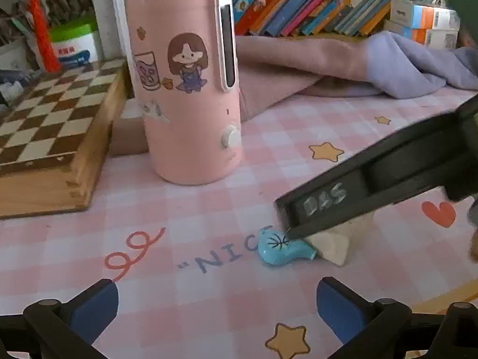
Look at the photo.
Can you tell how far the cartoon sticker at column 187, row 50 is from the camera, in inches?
approx. 9 in

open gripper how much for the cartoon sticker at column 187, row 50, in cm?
approx. 3 cm

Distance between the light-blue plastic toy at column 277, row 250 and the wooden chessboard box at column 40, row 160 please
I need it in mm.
approx. 206 mm

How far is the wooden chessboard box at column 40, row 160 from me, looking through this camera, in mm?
approx. 266 mm

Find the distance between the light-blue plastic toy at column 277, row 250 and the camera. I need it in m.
approx. 0.24 m

